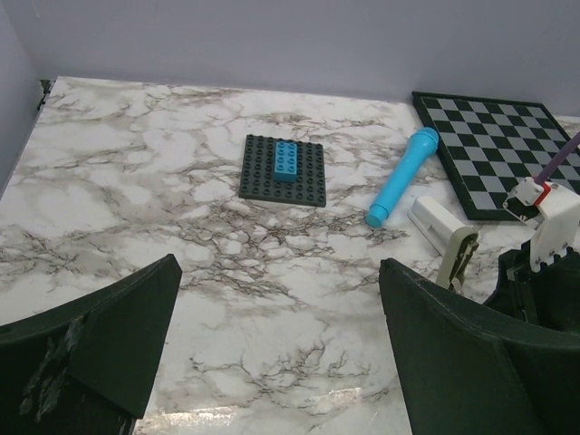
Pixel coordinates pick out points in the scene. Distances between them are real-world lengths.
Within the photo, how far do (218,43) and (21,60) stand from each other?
1.034ft

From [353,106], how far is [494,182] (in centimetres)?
28.8

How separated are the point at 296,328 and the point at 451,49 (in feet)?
1.910

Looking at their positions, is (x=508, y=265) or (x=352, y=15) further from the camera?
(x=352, y=15)

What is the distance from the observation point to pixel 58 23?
0.549 meters

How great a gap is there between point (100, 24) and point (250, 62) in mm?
244

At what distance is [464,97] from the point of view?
2.420 feet

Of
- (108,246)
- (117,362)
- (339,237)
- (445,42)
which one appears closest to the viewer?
(117,362)

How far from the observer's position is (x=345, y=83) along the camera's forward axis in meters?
0.688

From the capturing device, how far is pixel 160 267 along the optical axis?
0.431 feet

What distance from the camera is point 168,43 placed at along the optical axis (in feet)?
1.941

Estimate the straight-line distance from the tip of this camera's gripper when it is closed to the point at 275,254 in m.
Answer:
0.319

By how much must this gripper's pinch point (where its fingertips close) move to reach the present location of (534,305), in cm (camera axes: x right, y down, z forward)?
(22.0, 5.6, 16.1)

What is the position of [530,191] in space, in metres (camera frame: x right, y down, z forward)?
(0.204, -0.026, 0.302)

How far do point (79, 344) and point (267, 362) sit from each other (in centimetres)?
33.1

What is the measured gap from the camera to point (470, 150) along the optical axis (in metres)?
0.633

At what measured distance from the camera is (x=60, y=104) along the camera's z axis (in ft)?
1.853

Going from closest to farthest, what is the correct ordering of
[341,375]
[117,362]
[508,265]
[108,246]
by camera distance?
[117,362], [508,265], [341,375], [108,246]

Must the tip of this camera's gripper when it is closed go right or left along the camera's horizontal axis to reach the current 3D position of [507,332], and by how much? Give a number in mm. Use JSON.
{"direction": "right", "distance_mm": 51}

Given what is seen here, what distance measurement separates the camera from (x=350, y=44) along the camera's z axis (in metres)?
0.627

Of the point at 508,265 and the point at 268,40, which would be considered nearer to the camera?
the point at 508,265

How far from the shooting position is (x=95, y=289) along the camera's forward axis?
0.401 m

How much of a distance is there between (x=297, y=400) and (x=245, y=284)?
5.65 inches

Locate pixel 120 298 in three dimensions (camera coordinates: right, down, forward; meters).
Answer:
(-0.049, 0.022, 0.100)

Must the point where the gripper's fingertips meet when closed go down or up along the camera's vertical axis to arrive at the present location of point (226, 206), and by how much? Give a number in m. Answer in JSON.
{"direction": "up", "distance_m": 0.041}

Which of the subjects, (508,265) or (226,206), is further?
(226,206)

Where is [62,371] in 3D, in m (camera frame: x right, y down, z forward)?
(-0.049, 0.032, 0.075)
